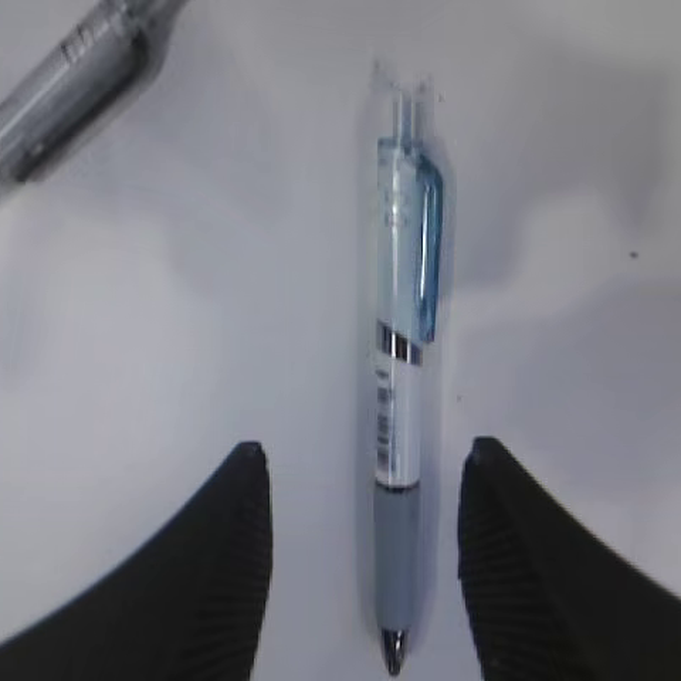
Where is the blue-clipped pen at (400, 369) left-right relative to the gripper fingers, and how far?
right 0.011 m
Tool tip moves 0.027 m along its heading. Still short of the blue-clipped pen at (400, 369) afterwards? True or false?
true
